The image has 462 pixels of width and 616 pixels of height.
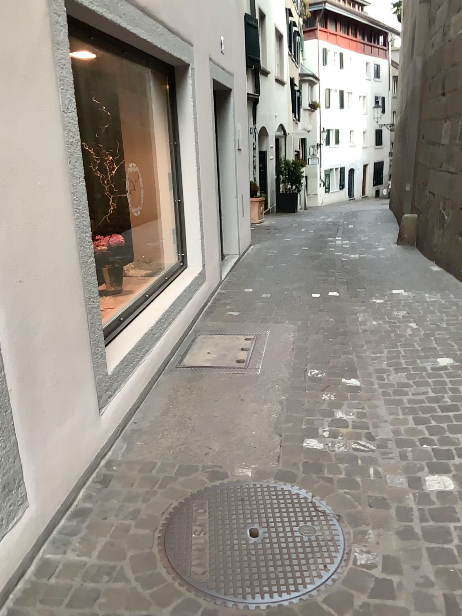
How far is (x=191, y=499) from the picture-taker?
2338 millimetres

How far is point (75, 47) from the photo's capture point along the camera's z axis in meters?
2.89

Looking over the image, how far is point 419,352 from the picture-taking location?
382 cm

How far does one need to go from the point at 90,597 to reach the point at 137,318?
1.90 meters

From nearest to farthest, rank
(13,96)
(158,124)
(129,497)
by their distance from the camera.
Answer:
(13,96) < (129,497) < (158,124)

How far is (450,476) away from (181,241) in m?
3.16

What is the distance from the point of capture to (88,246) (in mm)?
2516

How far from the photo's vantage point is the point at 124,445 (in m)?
2.76

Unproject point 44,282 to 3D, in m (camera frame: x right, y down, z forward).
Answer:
(-0.72, -0.10, 2.12)

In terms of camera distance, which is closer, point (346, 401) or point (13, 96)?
point (13, 96)

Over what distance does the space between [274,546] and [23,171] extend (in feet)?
5.40

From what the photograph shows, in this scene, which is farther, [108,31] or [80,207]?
[108,31]

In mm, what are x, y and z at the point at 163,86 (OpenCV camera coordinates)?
(-556, -1822, 4513)

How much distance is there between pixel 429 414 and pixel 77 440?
6.00 ft

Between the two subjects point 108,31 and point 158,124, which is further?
point 158,124

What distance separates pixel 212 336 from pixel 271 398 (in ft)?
3.76

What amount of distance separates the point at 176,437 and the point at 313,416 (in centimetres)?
76

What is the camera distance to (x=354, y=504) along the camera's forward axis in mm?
2286

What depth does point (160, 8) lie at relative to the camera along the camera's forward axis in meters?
3.74

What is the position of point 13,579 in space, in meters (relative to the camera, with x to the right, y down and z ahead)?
(-0.75, 0.94, 1.90)

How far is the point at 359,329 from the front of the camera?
4388 millimetres

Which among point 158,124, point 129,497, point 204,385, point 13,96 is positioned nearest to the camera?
point 13,96

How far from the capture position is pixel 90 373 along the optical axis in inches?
101
